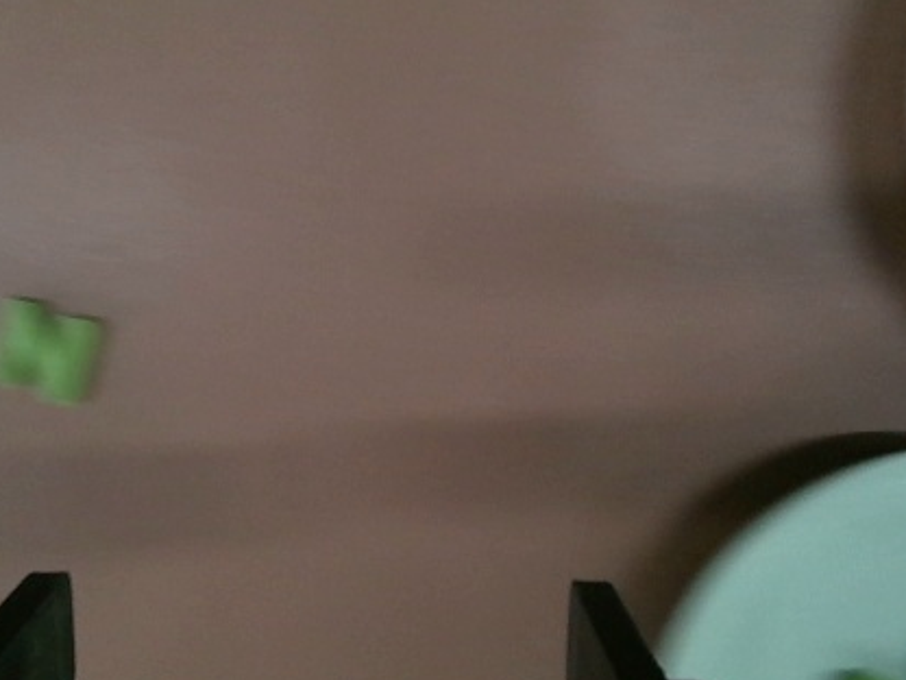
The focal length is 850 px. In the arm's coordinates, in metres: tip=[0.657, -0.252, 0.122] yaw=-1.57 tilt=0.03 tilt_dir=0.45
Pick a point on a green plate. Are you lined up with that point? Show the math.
Green plate: pixel (894, 554)
Going straight down, the gripper lands at: (350, 462)
Offset right in the picture ≈ 0.182 m
Offset up in the picture ≈ -0.032 m
Picture right, in the arm's axes = (cos(yaw), sin(yaw)) = (cos(-1.57), sin(-1.57)) = (0.001, -1.000)
Picture up, in the arm's axes = (-sin(yaw), cos(yaw)) = (1.000, 0.001)
Move = offset right × picture right + offset up × picture up = 0.182 × (0.001, -1.000) + (-0.032) × (1.000, 0.001) = (-0.032, -0.182) m
Goal = tip + move = (0.657, -0.252) + (-0.032, -0.182) = (0.625, -0.434) m
Length of the move = √((-0.032)² + (-0.182)²) = 0.185 m
Lined up (within 0.02 m)? 0.185 ≥ 0.02, so no
